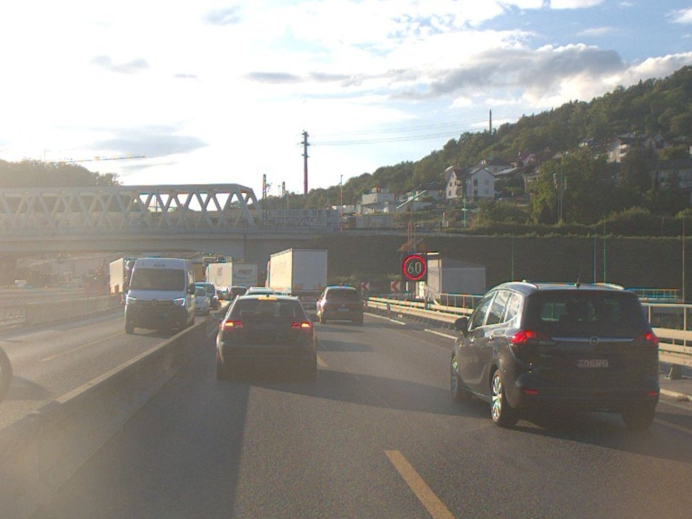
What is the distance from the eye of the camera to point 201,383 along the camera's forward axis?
17.8m

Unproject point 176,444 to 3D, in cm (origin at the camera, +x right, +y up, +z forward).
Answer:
(-167, -174, 1063)

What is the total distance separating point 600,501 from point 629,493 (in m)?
0.39

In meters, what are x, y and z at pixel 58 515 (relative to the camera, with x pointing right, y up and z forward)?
(-1.96, -1.67, 7.29)

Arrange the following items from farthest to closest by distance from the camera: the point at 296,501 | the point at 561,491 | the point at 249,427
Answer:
the point at 249,427, the point at 561,491, the point at 296,501

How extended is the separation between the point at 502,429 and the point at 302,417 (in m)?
2.42

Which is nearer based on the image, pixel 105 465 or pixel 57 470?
pixel 57 470

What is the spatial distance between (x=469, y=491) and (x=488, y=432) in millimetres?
3768

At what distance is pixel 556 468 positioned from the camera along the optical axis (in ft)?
31.6

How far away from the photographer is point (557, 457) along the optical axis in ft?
34.1

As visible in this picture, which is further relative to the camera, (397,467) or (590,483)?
(397,467)

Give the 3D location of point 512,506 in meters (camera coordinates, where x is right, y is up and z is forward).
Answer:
(1.19, -1.70, 7.84)

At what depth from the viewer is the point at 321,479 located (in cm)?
884

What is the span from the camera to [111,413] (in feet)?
36.3

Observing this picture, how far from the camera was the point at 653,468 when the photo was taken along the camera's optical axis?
9836 millimetres

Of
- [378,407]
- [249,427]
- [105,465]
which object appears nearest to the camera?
[105,465]

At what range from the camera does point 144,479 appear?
8.64m

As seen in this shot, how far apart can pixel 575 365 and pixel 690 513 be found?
3821mm

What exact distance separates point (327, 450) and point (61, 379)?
8667 millimetres

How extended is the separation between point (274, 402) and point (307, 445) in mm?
4149

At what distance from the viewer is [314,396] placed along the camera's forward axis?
15817 millimetres

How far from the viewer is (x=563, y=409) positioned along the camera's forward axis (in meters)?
11.5

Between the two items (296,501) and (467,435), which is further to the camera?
(467,435)
